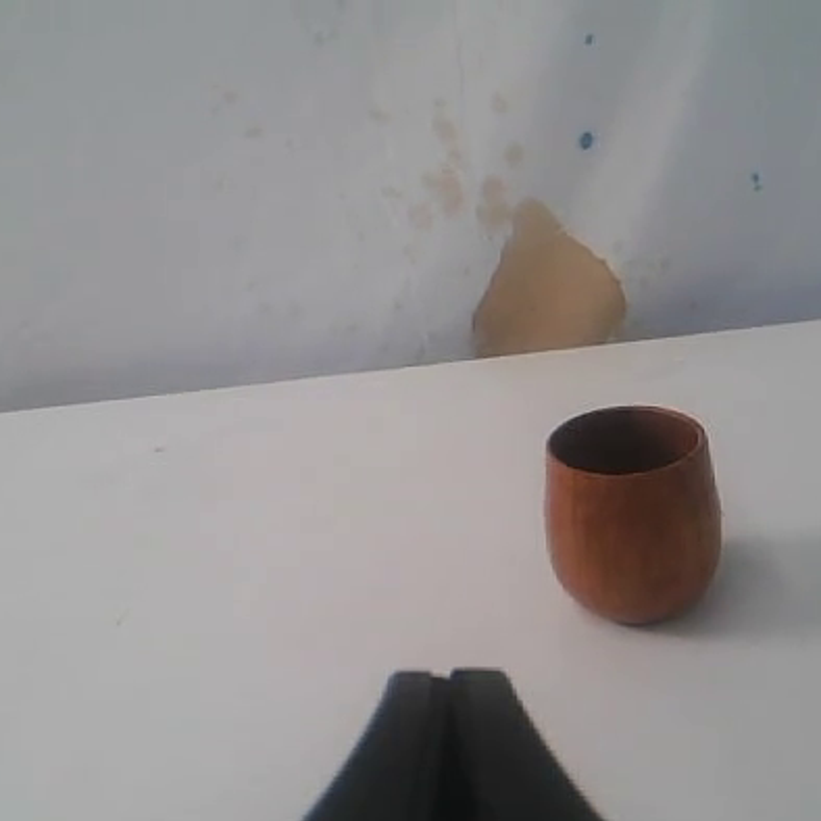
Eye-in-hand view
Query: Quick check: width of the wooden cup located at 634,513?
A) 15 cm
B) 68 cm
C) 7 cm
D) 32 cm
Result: C)
